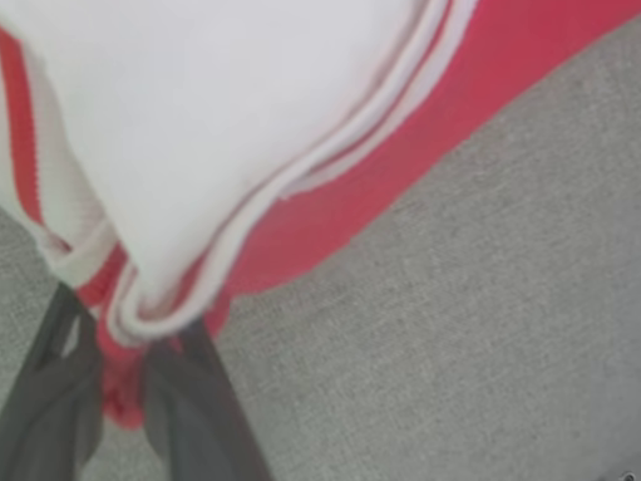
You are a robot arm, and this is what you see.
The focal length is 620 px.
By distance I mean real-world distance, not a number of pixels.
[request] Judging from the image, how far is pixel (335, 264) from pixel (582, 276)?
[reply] Roughly 71 mm.
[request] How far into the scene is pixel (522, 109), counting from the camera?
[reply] That's 171 mm.
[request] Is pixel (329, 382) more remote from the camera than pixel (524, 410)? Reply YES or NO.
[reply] NO
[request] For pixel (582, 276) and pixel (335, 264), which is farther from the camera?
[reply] Pixel (582, 276) is further.
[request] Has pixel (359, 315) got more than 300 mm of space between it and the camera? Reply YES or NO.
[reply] NO
